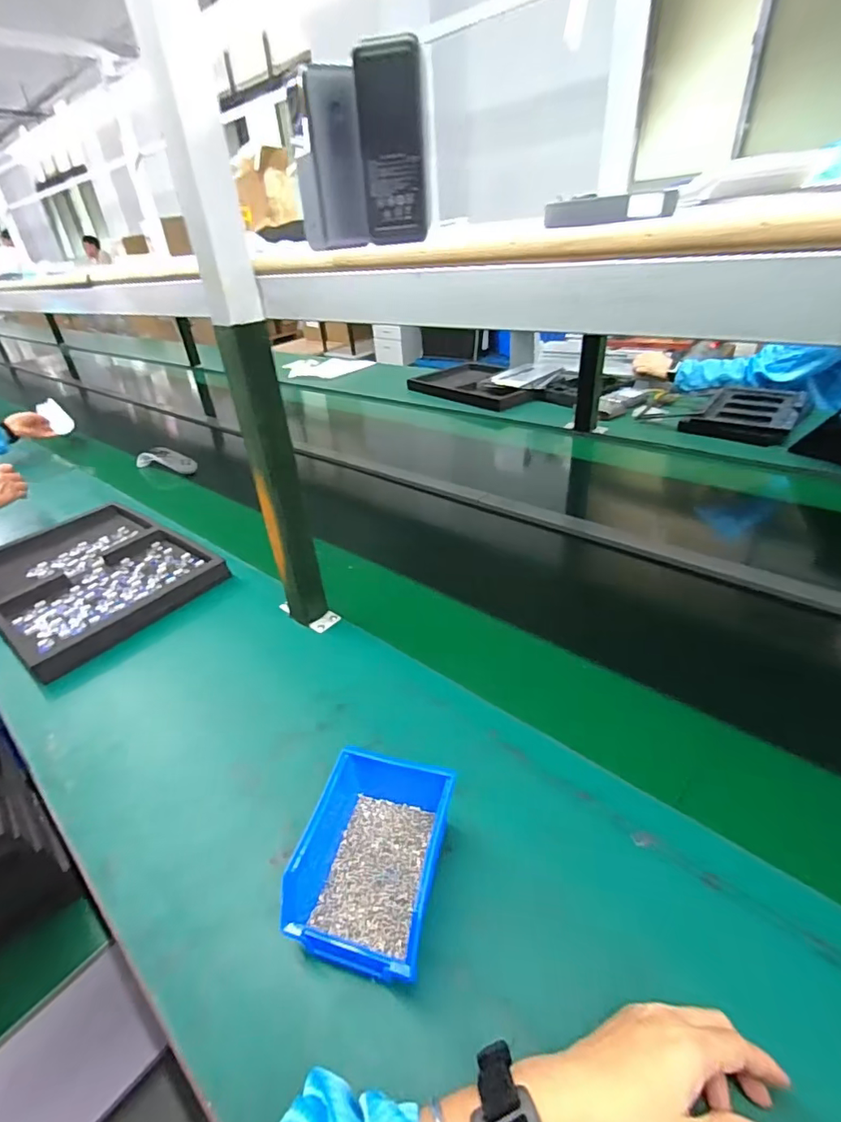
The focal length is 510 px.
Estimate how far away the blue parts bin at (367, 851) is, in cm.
43.0
